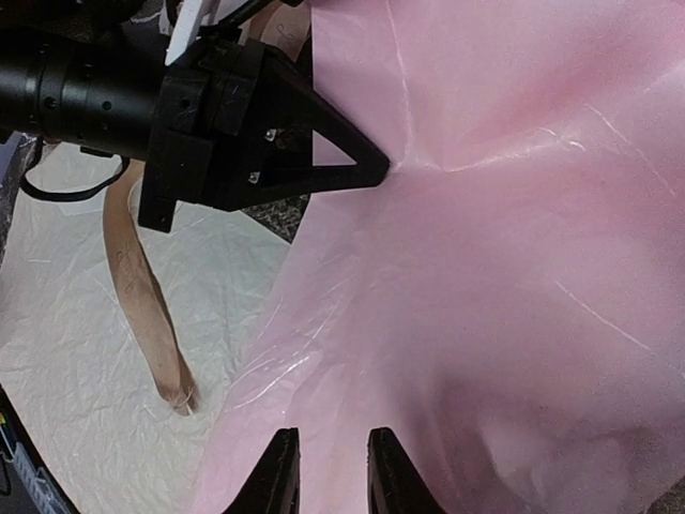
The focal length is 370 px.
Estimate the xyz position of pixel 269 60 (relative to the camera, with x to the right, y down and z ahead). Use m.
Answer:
(-0.023, -0.072, 0.119)

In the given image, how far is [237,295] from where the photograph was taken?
19.7 centimetres

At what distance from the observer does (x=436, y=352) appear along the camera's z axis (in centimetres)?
14.4

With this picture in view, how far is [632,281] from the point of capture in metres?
0.111

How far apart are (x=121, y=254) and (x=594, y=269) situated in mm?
268

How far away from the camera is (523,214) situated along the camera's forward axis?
0.466 feet

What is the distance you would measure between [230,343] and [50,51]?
16.6cm

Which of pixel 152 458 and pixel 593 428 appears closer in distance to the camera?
pixel 593 428

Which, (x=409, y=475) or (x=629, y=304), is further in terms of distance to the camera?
(x=629, y=304)

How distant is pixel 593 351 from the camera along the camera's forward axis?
11.3 cm

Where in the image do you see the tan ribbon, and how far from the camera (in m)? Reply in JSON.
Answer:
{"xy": [145, 311], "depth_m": 0.208}

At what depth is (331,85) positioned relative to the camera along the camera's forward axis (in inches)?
6.23

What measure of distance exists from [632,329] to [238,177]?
0.168m

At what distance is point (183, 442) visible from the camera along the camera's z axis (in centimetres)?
19.2

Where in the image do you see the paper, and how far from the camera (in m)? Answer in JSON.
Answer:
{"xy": [514, 214], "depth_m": 0.144}

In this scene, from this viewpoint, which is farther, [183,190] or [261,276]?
[261,276]

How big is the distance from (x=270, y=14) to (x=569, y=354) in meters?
0.238

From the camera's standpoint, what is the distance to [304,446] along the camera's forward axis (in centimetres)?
16.1

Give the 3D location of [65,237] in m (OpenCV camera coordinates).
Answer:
(-0.240, -0.018, 0.269)
